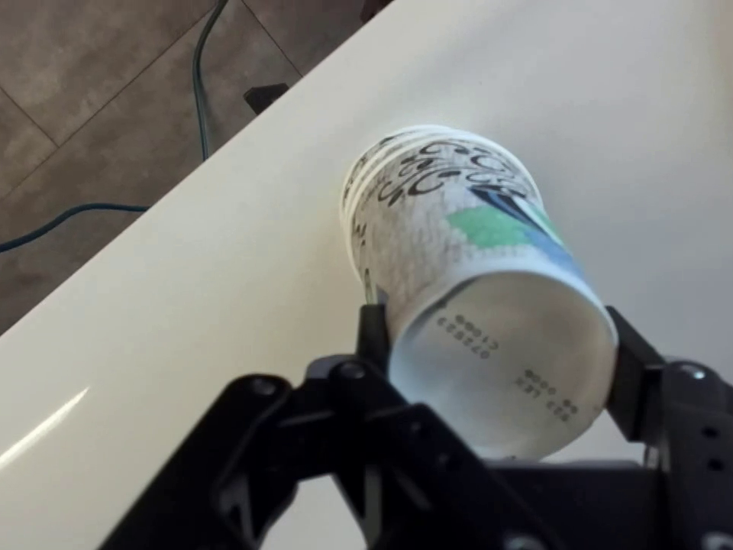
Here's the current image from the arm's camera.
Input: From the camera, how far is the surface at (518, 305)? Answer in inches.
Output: 5.6
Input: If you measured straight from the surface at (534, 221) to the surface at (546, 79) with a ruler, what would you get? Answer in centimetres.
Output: 14.9
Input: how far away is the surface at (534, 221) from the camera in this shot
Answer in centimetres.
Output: 16.5
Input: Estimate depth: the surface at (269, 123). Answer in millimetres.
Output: 284
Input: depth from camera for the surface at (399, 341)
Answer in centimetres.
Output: 14.1
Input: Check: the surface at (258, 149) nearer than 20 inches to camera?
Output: Yep
